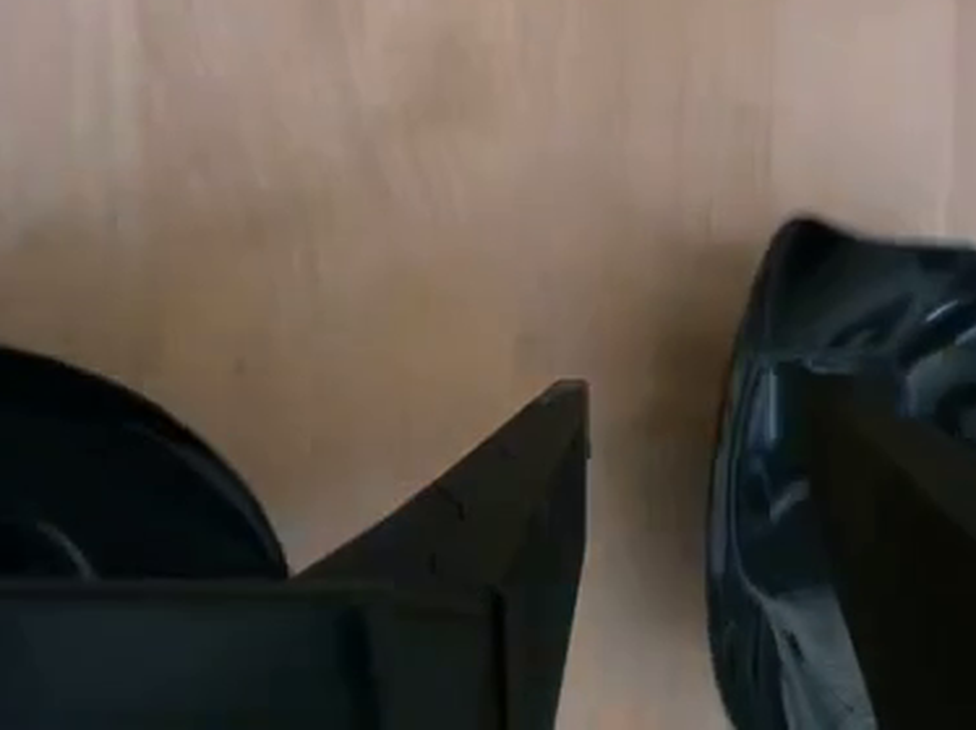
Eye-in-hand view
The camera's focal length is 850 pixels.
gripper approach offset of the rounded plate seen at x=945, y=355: 33 mm
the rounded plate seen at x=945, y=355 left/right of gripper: right
